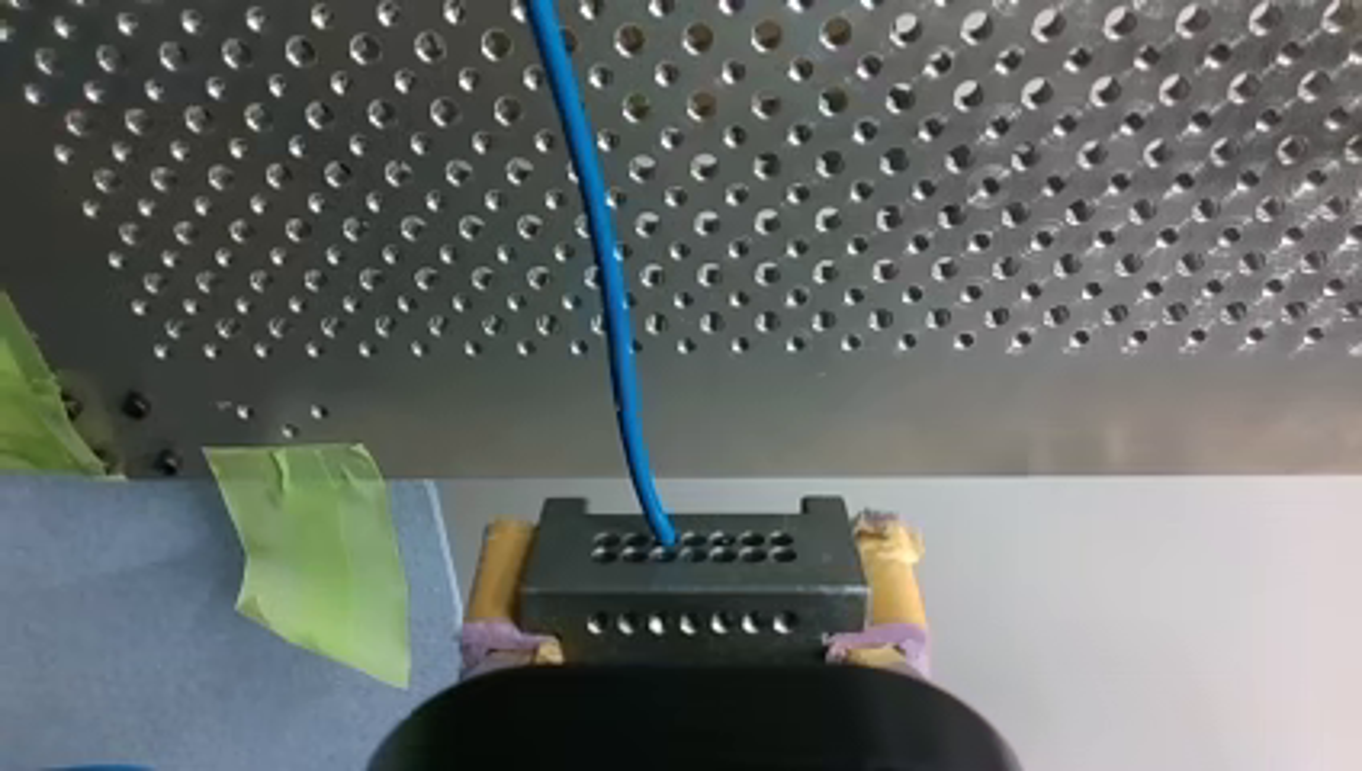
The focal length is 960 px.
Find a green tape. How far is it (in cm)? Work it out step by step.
Position in the image: (322, 583)
Edge pixels: (291, 447), (335, 660)
Size in the image = sqrt((335 - 291)^2 + (660 - 447)^2) = 217 px
True size ≈ 9.6 cm
Distance = focal length * true size / size in the image = 960 * 9.6 / 217 = 42.5 cm
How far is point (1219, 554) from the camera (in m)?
0.423
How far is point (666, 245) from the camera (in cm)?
32.8
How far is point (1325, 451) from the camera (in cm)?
37.1
